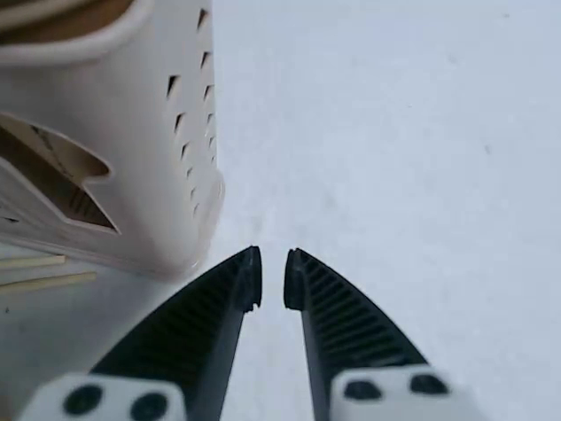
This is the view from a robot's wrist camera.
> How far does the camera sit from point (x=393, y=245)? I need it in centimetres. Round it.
Roughly 23 centimetres from the viewpoint.
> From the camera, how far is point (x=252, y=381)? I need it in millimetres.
198 millimetres or so.
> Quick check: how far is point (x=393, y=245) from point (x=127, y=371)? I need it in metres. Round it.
0.18 metres or so.
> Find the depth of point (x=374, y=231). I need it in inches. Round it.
9 inches.
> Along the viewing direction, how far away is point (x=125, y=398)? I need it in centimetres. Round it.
7 centimetres from the camera.
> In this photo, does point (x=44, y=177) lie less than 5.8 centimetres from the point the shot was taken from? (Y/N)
N
